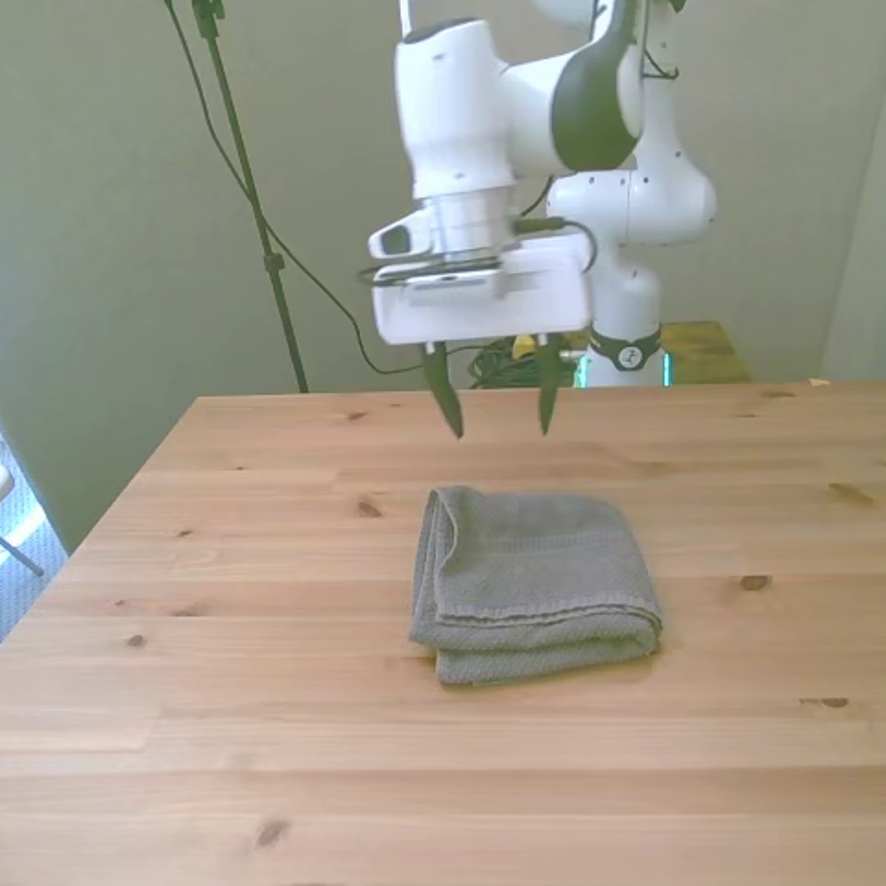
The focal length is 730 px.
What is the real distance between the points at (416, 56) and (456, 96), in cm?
4.3
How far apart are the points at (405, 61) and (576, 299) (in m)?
0.229
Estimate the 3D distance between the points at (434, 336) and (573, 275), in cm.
14.2
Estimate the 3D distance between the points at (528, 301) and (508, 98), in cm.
17.3
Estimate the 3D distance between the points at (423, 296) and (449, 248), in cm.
6.5
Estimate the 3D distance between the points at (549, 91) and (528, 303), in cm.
17.3
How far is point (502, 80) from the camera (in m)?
0.634
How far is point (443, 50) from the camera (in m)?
0.559
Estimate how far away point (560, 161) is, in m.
0.635
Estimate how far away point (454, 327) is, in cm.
66.2
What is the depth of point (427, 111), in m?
0.572
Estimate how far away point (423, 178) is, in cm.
60.0
